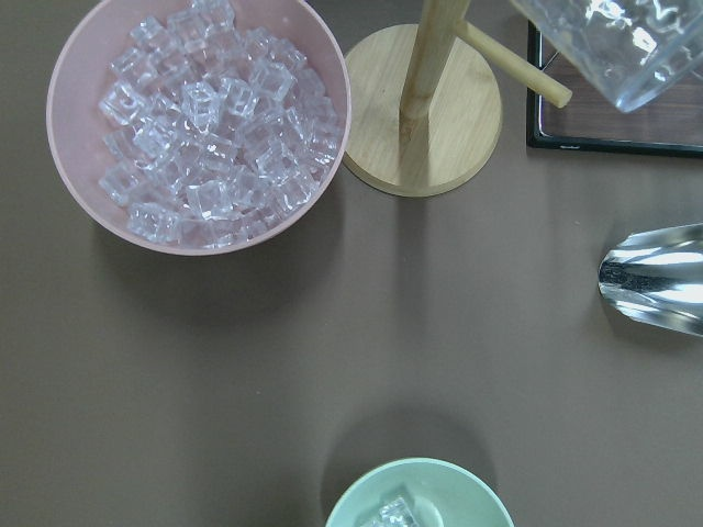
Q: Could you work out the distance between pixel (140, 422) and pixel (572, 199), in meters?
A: Estimated: 0.393m.
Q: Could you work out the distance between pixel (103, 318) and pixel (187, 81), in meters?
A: Estimated: 0.195m.
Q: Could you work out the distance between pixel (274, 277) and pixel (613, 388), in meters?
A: Estimated: 0.287m.
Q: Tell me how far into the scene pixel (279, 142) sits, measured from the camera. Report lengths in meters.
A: Estimated at 0.366m.
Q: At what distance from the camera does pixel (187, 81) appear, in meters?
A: I'd say 0.375m.
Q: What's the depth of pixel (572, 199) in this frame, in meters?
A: Roughly 0.428m.
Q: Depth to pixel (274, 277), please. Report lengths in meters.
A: Its depth is about 0.412m.
